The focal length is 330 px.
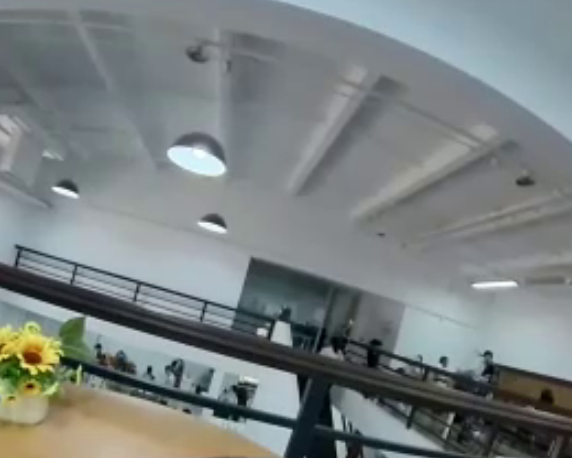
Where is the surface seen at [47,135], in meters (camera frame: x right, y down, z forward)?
(-3.078, -1.393, 3.750)

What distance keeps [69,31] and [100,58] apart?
1.400ft

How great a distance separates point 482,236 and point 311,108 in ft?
11.293

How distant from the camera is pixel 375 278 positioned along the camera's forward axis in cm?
602.6

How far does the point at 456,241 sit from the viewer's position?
5.737m

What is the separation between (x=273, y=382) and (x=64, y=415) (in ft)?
14.785

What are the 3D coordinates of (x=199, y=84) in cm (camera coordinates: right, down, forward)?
(-96.1, -172.6, 379.1)

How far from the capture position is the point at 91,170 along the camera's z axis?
17.829 feet

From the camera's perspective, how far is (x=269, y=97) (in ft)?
13.080

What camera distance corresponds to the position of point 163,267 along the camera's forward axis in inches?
211.40

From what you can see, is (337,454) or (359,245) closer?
(337,454)

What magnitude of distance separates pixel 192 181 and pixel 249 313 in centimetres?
252.0

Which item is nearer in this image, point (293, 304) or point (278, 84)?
point (278, 84)

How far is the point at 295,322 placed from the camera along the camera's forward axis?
5.754 metres

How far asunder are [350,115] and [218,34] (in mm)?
1741

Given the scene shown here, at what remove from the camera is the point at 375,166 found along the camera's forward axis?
5023 mm

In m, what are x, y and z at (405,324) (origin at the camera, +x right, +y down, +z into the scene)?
(2.257, 1.692, 5.960)

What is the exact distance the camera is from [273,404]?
439.6 cm

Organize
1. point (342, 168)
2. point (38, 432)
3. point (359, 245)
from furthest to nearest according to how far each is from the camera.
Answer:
point (359, 245)
point (342, 168)
point (38, 432)

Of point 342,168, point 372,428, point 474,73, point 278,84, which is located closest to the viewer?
point 474,73

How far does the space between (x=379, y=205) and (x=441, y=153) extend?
1498 mm

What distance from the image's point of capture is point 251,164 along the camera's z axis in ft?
18.575

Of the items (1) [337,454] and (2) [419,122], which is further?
(1) [337,454]
